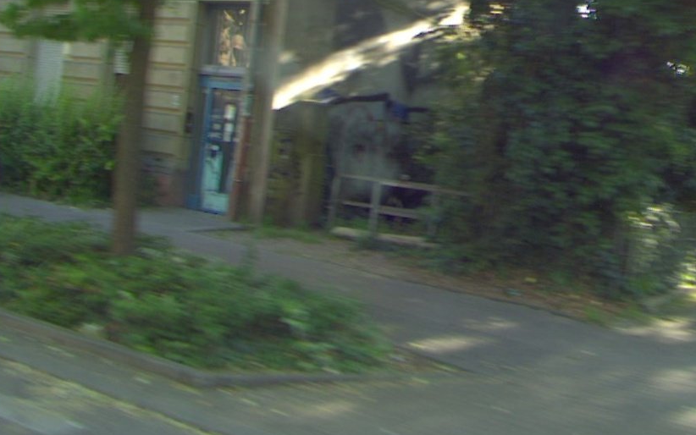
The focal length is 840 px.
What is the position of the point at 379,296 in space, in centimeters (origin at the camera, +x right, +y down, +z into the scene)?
(37, 83, 925)

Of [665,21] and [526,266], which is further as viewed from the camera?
[526,266]

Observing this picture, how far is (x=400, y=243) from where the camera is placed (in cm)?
1288

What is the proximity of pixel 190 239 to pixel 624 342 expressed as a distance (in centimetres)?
629

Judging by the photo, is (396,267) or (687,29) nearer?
(687,29)

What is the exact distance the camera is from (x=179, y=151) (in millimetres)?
15151

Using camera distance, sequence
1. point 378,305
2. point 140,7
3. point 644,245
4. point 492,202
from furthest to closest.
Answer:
point 492,202, point 644,245, point 378,305, point 140,7

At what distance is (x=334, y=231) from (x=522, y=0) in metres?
5.30

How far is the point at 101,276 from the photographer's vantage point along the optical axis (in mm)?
7057

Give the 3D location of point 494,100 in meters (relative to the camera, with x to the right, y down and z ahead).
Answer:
(1.97, -1.51, 10.95)

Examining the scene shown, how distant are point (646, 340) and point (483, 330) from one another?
195 centimetres

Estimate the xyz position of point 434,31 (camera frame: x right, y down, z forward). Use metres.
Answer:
(1.86, -3.81, 17.60)

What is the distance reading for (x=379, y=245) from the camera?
1282 cm

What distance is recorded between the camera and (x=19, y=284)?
7302 millimetres

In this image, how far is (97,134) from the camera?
1425 centimetres

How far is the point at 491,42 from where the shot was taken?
35.7 feet

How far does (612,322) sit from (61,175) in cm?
946

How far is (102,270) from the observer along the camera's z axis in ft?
24.9

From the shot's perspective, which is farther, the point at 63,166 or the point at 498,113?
the point at 63,166

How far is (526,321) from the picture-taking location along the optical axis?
28.7 feet

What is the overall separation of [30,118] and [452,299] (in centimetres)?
938

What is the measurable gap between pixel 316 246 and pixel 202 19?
474 centimetres

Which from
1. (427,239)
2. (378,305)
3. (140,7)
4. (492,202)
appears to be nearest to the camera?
(140,7)
